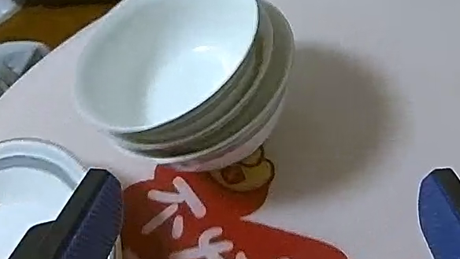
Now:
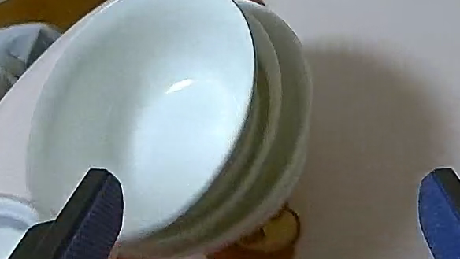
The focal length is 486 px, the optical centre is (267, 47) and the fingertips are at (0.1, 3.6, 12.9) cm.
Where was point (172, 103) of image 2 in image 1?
[188, 65]
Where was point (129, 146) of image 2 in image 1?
[149, 94]
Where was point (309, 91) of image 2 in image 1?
[293, 52]
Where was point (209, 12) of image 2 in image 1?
out of view
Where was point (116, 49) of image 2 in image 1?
[146, 21]
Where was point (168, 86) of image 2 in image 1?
[188, 49]
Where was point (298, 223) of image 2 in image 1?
[273, 169]
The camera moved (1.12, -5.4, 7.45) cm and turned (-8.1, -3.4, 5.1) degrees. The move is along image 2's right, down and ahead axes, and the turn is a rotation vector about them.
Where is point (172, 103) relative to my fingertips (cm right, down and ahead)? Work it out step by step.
Same point in image 1: (188, 65)
Lens distortion: small
Corrected for the turn = (188, 65) rotated by (8.1, 3.4, -5.1) degrees = (216, 2)
Disparity in y = 2 − 103 = -101 px
Pixels from centre = 2 − 47 = -45 px
Depth = (focal length × move down − pixels from centre × move ahead) ÷ disparity = (486 × (-5.4) − (-45) × 7.45) ÷ (-101) = (-2624.4 − (-335.25)) ÷ (-101) = -2289.15 ÷ (-101) = 22.7 cm
Right of the camera = (x − centre x) × depth ÷ focal length = (172 − 267) × 22.7 ÷ 486 = -4.4 cm
Down from the camera = (y − centre y) × depth ÷ focal length = (103 − 47) × 22.7 ÷ 486 = 2.6 cm
Offset = (right, down, depth) − fingertips = (-4.4, 2.6, 22.7) − (0.1, 3.6, 12.9) = (-4.5, -1.0, 9.8) cm
Between the fingers? no
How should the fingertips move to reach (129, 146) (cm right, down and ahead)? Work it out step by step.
Same point in image 1: (149, 94)
Lens distortion: small
Corrected for the turn = (149, 94) rotated by (8.1, 3.4, -5.1) degrees = (181, 34)
Disparity in y = 34 − 146 = -112 px
Pixels from centre = 34 − 47 = -13 px
Depth = (focal length × move down − pixels from centre × move ahead) ÷ disparity = (486 × (-5.4) − (-13) × 7.45) ÷ (-112) = (-2624.4 − (-96.85)) ÷ (-112) = -2527.55 ÷ (-112) = 22.6 cm
Right of the camera ≈ -6.7 cm
Down from the camera ≈ 4.8 cm
Offset = (right, down, depth) − fingertips = (-6.7, 4.8, 22.6) − (0.1, 3.6, 12.9) = (-6.8, 1.2, 9.7) cm
Between the fingers? no
